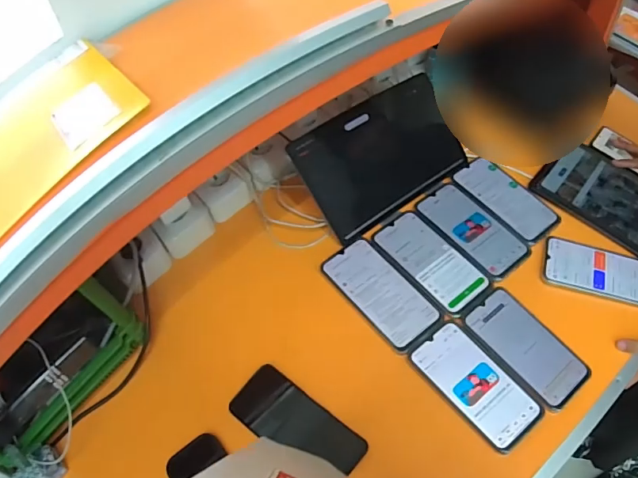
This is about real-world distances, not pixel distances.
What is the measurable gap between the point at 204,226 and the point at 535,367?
49.8 centimetres

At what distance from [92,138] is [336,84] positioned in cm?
23.1

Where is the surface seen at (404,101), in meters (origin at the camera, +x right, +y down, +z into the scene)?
(0.192, -0.333, 1.118)

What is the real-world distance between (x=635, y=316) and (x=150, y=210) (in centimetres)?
59.9

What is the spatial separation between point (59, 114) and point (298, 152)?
326 millimetres

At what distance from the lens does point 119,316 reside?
0.567m

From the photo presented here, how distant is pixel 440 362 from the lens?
1.817 ft

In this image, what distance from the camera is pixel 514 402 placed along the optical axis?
0.511 m

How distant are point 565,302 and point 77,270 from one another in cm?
56.5

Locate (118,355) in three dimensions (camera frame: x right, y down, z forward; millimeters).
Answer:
(-265, 137, 582)

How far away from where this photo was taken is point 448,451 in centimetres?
49.1

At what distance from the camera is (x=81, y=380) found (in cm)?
54.9

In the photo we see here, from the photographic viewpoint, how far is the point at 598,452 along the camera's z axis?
3.398 feet

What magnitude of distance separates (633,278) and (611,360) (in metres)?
0.138

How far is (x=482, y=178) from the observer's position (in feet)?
2.334

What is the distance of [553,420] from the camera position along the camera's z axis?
0.494 metres

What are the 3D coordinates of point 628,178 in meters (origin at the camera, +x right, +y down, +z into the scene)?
(0.501, -0.123, 0.688)

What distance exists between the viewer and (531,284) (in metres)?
0.596
